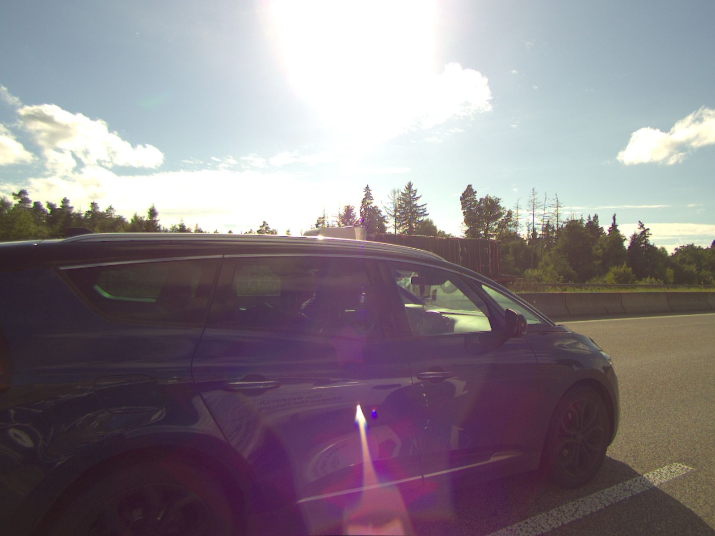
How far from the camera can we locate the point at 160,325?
6.08 ft

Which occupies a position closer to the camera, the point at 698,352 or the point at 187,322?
the point at 187,322

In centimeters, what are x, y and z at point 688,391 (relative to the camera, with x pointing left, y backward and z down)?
(-419, -552, 151)

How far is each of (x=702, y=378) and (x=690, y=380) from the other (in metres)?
0.36

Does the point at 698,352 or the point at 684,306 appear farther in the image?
the point at 684,306

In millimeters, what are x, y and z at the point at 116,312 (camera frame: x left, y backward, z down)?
(1437, -2632, 254)

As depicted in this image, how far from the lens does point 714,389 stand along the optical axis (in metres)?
5.68

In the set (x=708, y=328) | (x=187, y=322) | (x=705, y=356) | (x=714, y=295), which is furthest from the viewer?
(x=714, y=295)

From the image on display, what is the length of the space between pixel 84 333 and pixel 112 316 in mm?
169

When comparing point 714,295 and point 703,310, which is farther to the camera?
point 714,295

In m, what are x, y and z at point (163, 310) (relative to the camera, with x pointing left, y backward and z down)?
(0.84, -1.91, 0.18)

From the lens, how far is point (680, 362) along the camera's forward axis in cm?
745

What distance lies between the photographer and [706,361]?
7.55m

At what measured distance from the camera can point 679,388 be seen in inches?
223

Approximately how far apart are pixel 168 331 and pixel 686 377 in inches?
285

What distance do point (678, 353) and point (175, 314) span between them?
30.8ft

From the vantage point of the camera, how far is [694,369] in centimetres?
681

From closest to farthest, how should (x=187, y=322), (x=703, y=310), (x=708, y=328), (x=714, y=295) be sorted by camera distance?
(x=187, y=322) < (x=708, y=328) < (x=703, y=310) < (x=714, y=295)

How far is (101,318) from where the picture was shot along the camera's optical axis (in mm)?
2541

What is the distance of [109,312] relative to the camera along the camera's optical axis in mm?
2635

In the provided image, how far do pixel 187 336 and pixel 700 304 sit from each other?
2559cm

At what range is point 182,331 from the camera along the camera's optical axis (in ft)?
5.87

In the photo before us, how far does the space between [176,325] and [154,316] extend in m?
0.12
